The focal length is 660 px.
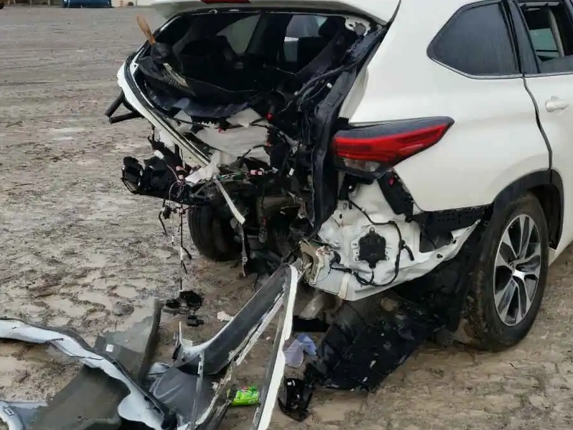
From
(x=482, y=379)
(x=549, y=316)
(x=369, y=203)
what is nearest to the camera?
(x=369, y=203)

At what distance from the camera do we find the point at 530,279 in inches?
140

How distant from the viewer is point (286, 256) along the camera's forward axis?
3.35 metres

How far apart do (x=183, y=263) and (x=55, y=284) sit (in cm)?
85

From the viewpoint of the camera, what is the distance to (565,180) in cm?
364

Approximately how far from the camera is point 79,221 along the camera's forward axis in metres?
5.56

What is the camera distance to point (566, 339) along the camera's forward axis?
3.66 m

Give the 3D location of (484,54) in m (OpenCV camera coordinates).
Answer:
(0.99, -0.80, 3.26)

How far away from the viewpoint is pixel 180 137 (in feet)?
11.3

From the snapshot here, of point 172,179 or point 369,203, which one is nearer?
point 369,203

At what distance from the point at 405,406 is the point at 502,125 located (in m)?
1.42

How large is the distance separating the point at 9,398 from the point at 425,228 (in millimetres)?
2138

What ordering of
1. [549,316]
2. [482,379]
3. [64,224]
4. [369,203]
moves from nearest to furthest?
[369,203], [482,379], [549,316], [64,224]

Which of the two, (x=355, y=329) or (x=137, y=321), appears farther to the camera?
(x=137, y=321)

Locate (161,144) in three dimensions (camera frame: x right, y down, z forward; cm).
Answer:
(-71, -40, 377)

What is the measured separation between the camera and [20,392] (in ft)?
10.9

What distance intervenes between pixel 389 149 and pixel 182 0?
1568mm

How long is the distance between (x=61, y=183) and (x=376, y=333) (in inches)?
175

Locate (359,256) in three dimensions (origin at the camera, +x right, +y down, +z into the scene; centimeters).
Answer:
(31, 17, 282)

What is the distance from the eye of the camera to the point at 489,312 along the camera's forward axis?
3261 mm

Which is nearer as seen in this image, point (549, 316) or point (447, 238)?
point (447, 238)

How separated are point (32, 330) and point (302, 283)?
1.54m

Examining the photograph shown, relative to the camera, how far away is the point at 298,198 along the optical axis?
120 inches
